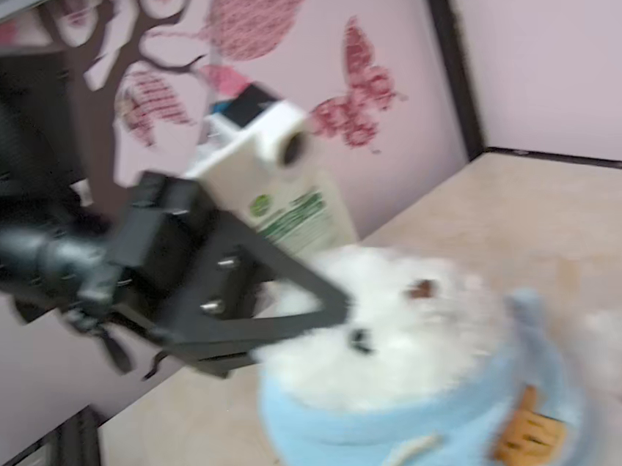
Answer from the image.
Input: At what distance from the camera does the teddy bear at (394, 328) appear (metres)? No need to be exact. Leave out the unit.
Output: 0.19
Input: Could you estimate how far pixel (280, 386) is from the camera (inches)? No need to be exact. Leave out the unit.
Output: 8
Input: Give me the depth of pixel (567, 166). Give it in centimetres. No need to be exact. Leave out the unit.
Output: 68
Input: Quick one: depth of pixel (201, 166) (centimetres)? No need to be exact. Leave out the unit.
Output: 27
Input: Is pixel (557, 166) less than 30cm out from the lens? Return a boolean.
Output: False
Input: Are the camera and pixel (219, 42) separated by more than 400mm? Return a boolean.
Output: True
